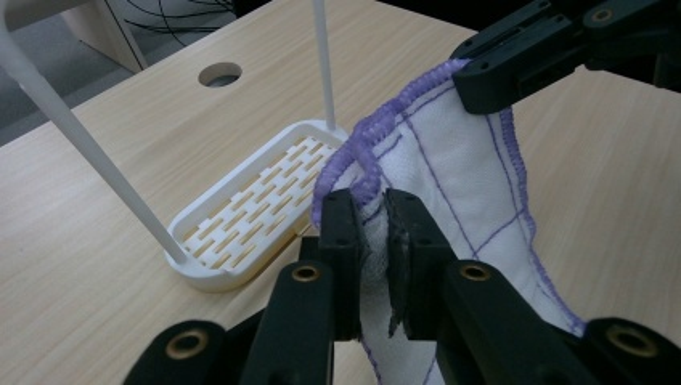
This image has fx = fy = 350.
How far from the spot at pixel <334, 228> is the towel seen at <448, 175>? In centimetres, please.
6.7cm.
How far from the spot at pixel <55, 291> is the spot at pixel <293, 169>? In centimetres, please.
18.9cm.
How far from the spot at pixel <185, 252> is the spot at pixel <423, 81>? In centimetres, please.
18.3cm.
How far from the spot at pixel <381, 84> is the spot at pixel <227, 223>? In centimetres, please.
22.4cm.
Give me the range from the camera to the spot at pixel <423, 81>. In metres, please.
0.120m.
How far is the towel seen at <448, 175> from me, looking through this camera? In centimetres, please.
13.0cm.
